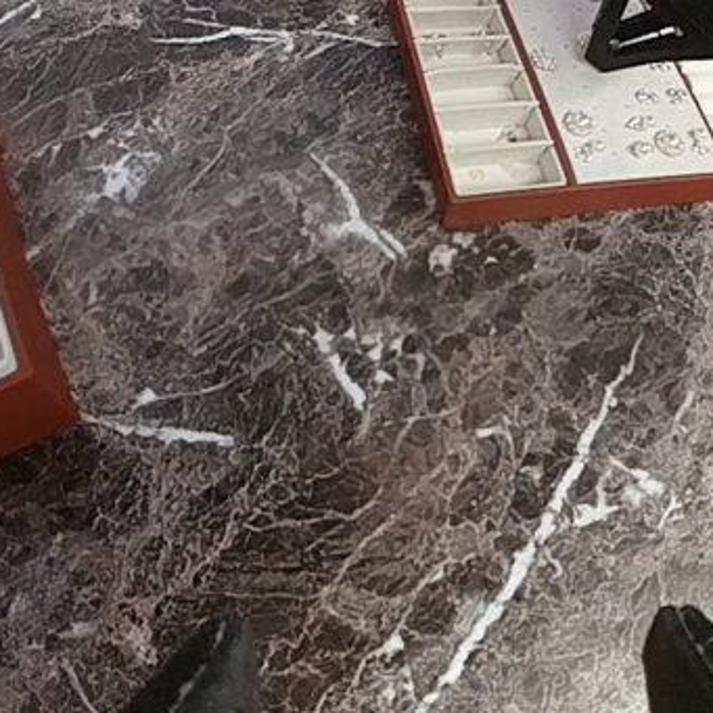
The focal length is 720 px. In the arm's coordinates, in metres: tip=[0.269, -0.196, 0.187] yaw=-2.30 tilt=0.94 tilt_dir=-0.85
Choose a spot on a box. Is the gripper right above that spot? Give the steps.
Box: pixel (532, 132)
Going straight down, the gripper lands at: (377, 644)
Offset right in the picture ≈ 0.066 m
Offset up in the picture ≈ 0.228 m
Picture right, in the arm's axes = (cos(yaw), sin(yaw)) = (cos(-2.30), sin(-2.30)) = (-0.666, -0.746)
Picture up, in the arm's axes = (-sin(yaw), cos(yaw)) = (0.746, -0.666)
Move = offset right × picture right + offset up × picture up = 0.066 × (-0.666, -0.746) + 0.228 × (0.746, -0.666) = (0.126, -0.201) m
New position = tip + move = (0.269, -0.196) + (0.126, -0.201) = (0.395, -0.397) m
Distance to move = √(0.126² + (-0.201)²) = 0.237 m
Lined up (within 0.02 m)? 0.237 ≥ 0.02, so no
